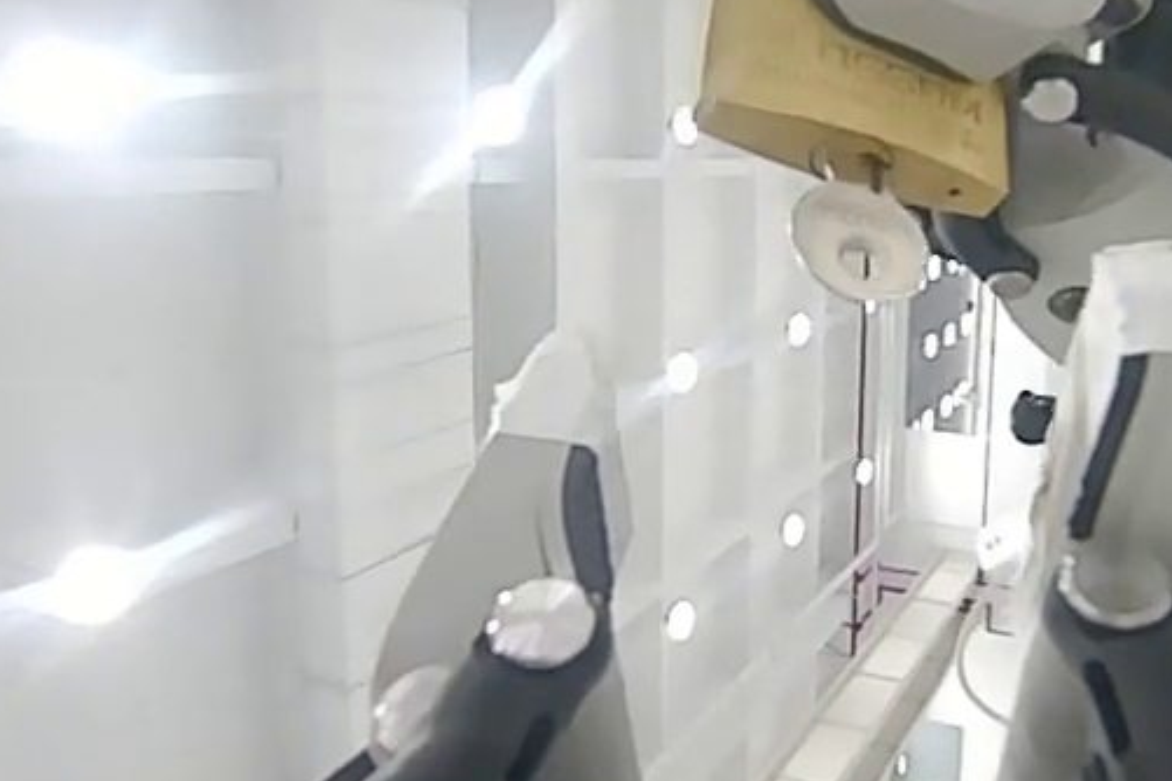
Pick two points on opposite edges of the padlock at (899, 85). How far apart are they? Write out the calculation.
True span ~ 5.0 cm
Edge pixels: (704, 25), (1005, 118)
Span in the image = sqrt((1005 - 704)**2 + (118 - 25)**2) = 315 px
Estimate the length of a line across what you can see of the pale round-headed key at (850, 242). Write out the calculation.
True span ~ 2.3 cm
Edge pixels: (792, 223), (928, 268)
Span in the image = sqrt((928 - 792)**2 + (268 - 223)**2) = 143 px
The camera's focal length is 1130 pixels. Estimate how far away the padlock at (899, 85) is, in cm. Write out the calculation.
Distance from the camera = focal length * true span / span in the image = 1130 * 5.0 / 315 = 17.9 cm
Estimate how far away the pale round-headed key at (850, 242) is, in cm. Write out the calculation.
Distance from the camera = focal length * true span / span in the image = 1130 * 2.3 / 143 = 18.2 cm
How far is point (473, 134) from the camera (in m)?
4.437
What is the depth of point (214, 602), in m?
3.738
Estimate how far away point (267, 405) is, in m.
3.836
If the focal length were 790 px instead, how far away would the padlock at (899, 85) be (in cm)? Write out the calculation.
Distance from the camera = focal length * true span / span in the image = 790 * 5.0 / 315 = 12.5 cm
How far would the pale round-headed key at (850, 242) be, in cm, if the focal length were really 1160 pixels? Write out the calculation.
Distance from the camera = focal length * true span / span in the image = 1160 * 2.3 / 143 = 18.7 cm
